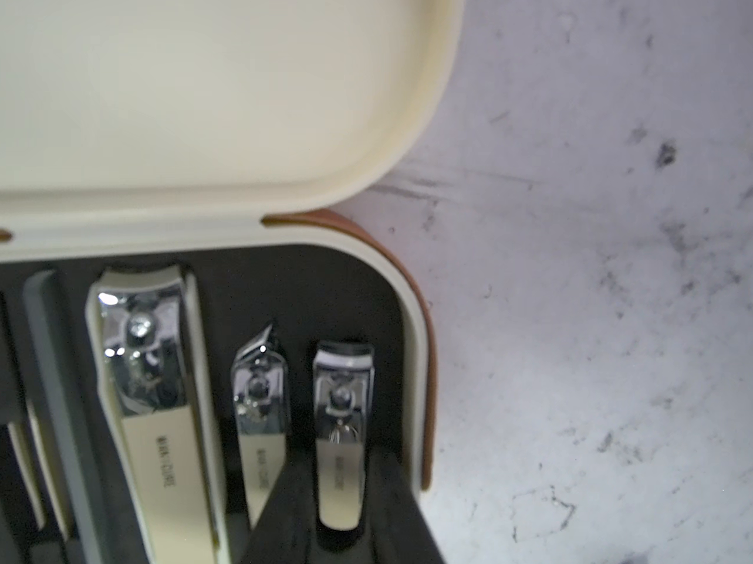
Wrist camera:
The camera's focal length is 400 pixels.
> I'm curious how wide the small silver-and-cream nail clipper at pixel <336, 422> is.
1.1 cm
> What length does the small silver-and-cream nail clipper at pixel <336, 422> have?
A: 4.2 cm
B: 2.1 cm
A
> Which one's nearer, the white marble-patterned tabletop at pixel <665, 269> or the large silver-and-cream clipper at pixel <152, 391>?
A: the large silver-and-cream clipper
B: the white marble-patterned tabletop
A
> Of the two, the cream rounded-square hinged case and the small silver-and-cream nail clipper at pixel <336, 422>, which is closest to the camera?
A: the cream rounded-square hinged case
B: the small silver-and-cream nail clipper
A
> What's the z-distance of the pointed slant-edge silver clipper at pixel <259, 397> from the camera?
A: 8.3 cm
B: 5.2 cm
A
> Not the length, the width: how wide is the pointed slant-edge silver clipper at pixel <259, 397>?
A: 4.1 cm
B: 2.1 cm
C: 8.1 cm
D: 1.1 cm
D
